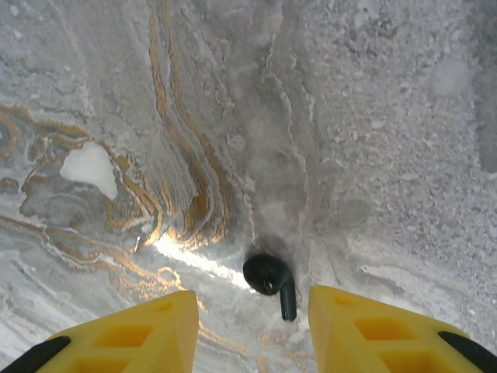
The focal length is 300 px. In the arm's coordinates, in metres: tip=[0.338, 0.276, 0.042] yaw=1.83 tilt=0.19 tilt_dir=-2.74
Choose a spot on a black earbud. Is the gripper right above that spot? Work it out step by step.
Black earbud: at (266, 272)
Where the gripper would land: (253, 265)
Gap right in the image ≈ 0.005 m
Gap up in the image ≈ -0.002 m
Image right, in the arm's axes = (cos(yaw), sin(yaw)) = (cos(1.83), sin(1.83)) = (-0.256, 0.967)
Image up, in the arm's axes = (-sin(yaw), cos(yaw)) = (-0.967, -0.256)
Move = gap right · image right + gap up · image up = 0.005 · (-0.256, 0.967) + (-0.002) · (-0.967, -0.256) = (0.001, 0.005) m
Goal = tip + move = (0.338, 0.276) + (0.001, 0.005) = (0.339, 0.281) m
Distance to move = √(0.001² + 0.005²) = 0.005 m
Lined up (within 0.02 m)? 0.005 < 0.02, so yes
